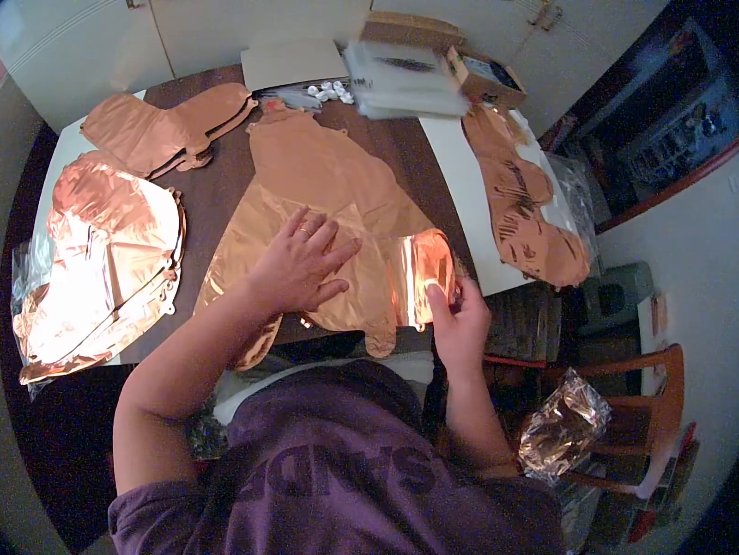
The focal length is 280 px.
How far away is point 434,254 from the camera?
37.4 cm

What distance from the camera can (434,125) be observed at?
0.481 metres

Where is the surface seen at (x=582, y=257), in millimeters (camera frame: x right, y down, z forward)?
(466, -39, 487)

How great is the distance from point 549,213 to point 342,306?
0.468m

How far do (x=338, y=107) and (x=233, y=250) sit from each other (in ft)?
1.025

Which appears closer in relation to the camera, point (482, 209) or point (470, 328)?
point (470, 328)

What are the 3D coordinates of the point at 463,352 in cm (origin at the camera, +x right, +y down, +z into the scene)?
(11.2, 8.8, 31.5)

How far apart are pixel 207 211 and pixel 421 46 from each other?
597 millimetres

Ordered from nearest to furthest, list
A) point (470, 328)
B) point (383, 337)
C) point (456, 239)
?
1. point (470, 328)
2. point (383, 337)
3. point (456, 239)

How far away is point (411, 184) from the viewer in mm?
440

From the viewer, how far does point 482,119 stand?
508mm

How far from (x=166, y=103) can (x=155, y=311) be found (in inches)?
16.39

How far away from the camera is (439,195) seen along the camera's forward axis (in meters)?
0.448

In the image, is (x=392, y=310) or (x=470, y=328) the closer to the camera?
(x=470, y=328)

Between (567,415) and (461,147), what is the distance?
835 millimetres

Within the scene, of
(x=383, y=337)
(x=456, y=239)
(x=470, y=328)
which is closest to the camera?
(x=470, y=328)

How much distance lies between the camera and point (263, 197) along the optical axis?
1.230ft

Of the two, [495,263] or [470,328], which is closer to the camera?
[470,328]

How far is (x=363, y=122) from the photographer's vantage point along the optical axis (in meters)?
0.449

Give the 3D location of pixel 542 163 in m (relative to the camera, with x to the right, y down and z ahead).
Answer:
(0.412, -0.258, 0.534)

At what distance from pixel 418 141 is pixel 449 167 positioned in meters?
0.074

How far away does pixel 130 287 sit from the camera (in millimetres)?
295

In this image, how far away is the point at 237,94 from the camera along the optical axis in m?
0.400
